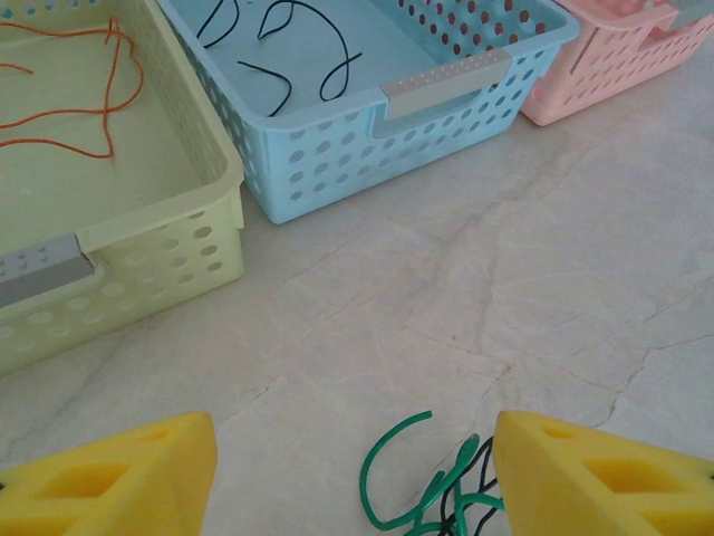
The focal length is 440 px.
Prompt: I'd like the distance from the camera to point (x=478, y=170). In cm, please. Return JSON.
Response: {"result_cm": 29.9}

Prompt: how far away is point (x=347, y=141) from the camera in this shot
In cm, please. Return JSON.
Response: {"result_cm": 22.5}

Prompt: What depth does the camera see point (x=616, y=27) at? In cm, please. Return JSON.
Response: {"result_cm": 25.0}

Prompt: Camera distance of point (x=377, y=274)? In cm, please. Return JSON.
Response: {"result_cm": 25.0}

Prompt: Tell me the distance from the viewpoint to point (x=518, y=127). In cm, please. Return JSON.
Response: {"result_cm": 32.5}

